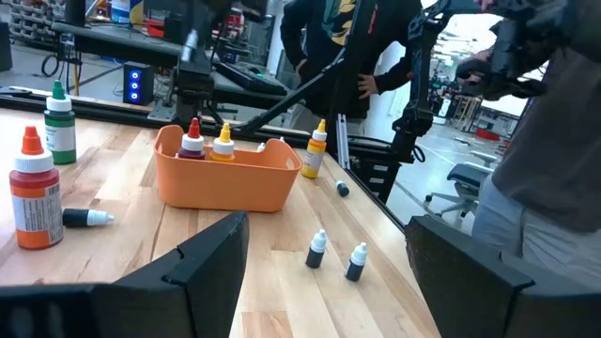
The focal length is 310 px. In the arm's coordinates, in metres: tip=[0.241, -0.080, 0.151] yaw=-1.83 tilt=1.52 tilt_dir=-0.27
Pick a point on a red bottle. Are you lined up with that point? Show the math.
Red bottle: pixel (34, 175)
Going straight down, the gripper lands: below the picture
Error right in the picture: about -0.245 m
Error up in the picture: about 0.165 m
Picture right, in the arm's axes = (cos(yaw), sin(yaw)) = (cos(-1.83), sin(-1.83)) = (-0.256, -0.967)
Picture up, in the arm's axes = (-sin(yaw), cos(yaw)) = (0.967, -0.256)
Move = error right * picture right + error up * picture up = -0.245 * (-0.256, -0.967) + 0.165 * (0.967, -0.256) = (0.222, 0.195) m
Goal = tip + move = (0.241, -0.080) + (0.222, 0.195) = (0.463, 0.115) m
Length of the move = sqrt(0.222^2 + 0.195^2) = 0.295 m
Lined up (within 0.02 m)? 0.295 >= 0.02, so no
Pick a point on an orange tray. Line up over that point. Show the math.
Orange tray: pixel (247, 184)
Going straight down, the gripper lands: below the picture
Error right in the picture: about -0.061 m
Error up in the picture: about 0.298 m
Picture right, in the arm's axes = (cos(yaw), sin(yaw)) = (cos(-1.83), sin(-1.83)) = (-0.256, -0.967)
Picture up, in the arm's axes = (-sin(yaw), cos(yaw)) = (0.967, -0.256)
Move = error right * picture right + error up * picture up = -0.061 * (-0.256, -0.967) + 0.298 * (0.967, -0.256) = (0.304, -0.017) m
Goal = tip + move = (0.241, -0.080) + (0.304, -0.017) = (0.545, -0.097) m
Length of the move = sqrt(0.304^2 + (-0.017)^2) = 0.304 m
Lined up already (within 0.02 m)? 0.304 >= 0.02, so no
